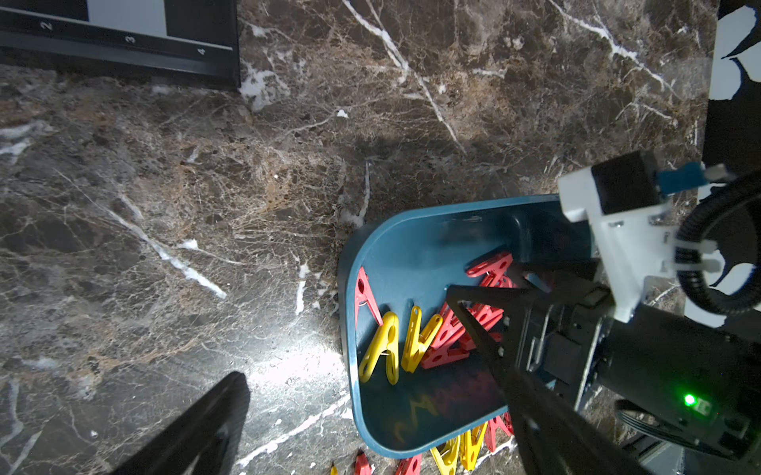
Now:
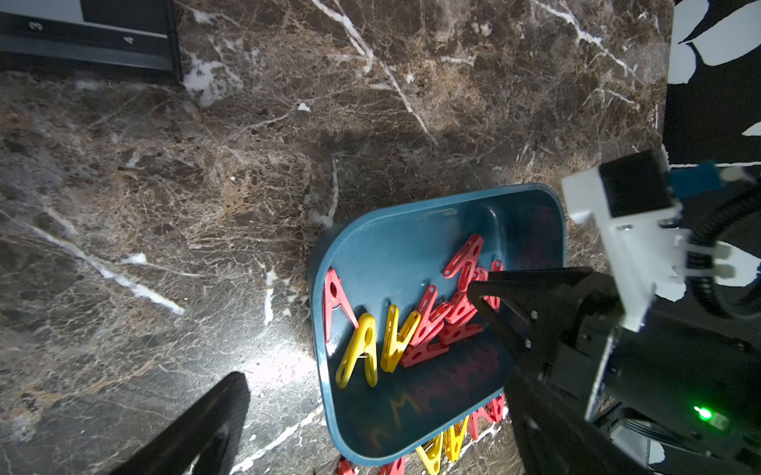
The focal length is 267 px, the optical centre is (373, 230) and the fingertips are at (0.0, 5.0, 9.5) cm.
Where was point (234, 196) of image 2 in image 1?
[276, 193]
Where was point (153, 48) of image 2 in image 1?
[218, 59]
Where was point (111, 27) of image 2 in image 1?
[188, 41]
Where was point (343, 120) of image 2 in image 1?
[377, 127]
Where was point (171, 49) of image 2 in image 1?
[234, 60]
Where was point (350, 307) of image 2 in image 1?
[375, 305]
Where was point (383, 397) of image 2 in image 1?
[403, 395]
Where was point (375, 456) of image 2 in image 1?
[396, 449]
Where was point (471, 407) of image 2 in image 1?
[488, 414]
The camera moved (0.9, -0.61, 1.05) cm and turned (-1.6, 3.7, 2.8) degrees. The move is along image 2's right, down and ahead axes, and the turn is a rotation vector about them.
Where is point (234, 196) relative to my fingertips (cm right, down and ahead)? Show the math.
Match in image 1: (276, 193)
Lens distortion: small
Corrected for the turn = (276, 193) rotated by (1.6, -3.7, -2.8) degrees = (254, 190)
Shift in x = 254 - 234 = 20 px
Pixels from centre = 254 - 373 = -119 px
Depth = (focal length * move right - pixels from centre * move ahead) / shift = (267 * 0.9 - (-119) * 1.05) / 20 = (240.3 - (-124.95)) / 20 = 365.25 / 20 = 18.3 cm
Right of the camera = (x - centre x) * depth / focal length = (234 - 373) * 18.3 / 267 = -9.5 cm
Down from the camera = (y - centre y) * depth / focal length = (196 - 230) * 18.3 / 267 = -2.3 cm
Offset = (right, down, depth) - fingertips = (-9.5, -2.3, 18.3) - (0.0, 5.0, 9.5) = (-9.5, -7.3, 8.8) cm
If I closed now, would that point be between the fingertips? no
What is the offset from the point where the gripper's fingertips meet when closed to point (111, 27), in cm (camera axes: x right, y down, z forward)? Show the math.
Match in image 1: (188, 41)
Lens distortion: small
Corrected for the turn = (188, 41) rotated by (1.6, -3.7, -2.8) degrees = (147, 30)
Shift in x = 147 - 111 = 36 px
Pixels from centre = 147 - 373 = -226 px
Depth = (focal length * move right - pixels from centre * move ahead) / shift = (267 * 0.9 - (-226) * 1.05) / 36 = (240.3 - (-237.3)) / 36 = 477.6 / 36 = 13.3 cm
Right of the camera ~ -13.1 cm
Down from the camera ~ -9.5 cm
Offset = (right, down, depth) - fingertips = (-13.1, -9.5, 13.3) - (0.0, 5.0, 9.5) = (-13.1, -14.5, 3.8) cm
If I closed now, would that point be between the fingertips? no
